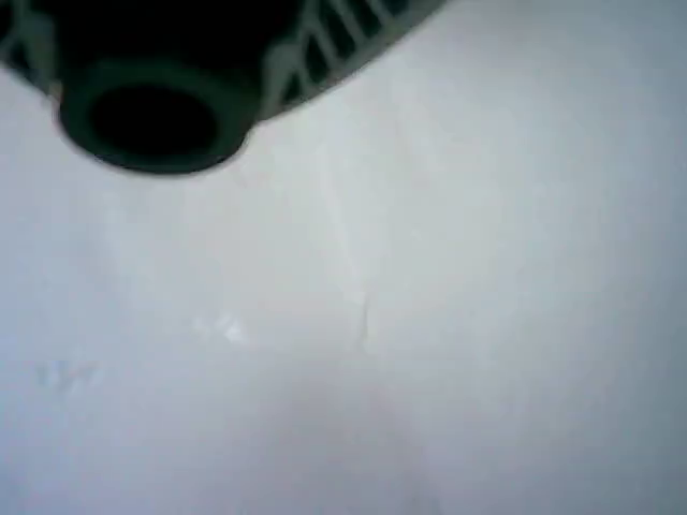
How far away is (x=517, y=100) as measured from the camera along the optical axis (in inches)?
7.78

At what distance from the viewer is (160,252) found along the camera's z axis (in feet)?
0.72

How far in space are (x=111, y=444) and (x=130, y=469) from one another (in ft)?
0.06

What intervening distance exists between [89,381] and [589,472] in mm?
255

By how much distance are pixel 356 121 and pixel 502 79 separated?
0.06 m

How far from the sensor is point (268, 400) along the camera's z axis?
0.24 meters

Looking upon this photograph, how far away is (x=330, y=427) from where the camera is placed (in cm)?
24.4

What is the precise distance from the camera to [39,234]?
218 mm

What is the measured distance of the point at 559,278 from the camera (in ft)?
0.72

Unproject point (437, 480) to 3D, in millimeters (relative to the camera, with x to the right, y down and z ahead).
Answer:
(42, 115, 251)

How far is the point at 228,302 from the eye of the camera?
0.738ft

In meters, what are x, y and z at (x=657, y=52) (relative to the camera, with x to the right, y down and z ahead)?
(0.119, -0.081, 0.191)

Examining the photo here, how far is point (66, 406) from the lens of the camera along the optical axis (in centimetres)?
24.2

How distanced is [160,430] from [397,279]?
14.3cm
